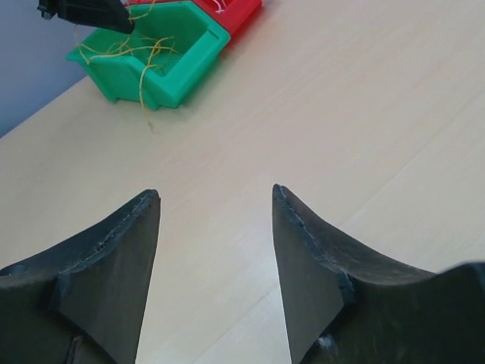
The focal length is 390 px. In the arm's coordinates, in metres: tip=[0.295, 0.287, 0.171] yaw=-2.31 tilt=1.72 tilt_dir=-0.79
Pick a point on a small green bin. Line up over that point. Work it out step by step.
Small green bin: pixel (194, 43)
Spot straight below the gripper: (308, 346)
Offset right in the image ≈ -0.067 m
Offset up in the image ≈ 0.326 m
Image right, in the arm's axes = (cos(yaw), sin(yaw)) = (cos(-2.31), sin(-2.31)) = (-0.674, -0.739)
Image up, in the arm's axes = (-sin(yaw), cos(yaw)) = (0.739, -0.674)
Move = offset right × image right + offset up × image up = -0.067 × (-0.674, -0.739) + 0.326 × (0.739, -0.674) = (0.286, -0.170) m
New position = tip + move = (0.295, 0.287) + (0.286, -0.170) = (0.581, 0.117) m
Distance to move = √(0.286² + (-0.170)²) = 0.333 m
Lined up before moving (within 0.02 m)? 0.333 ≥ 0.02, so no
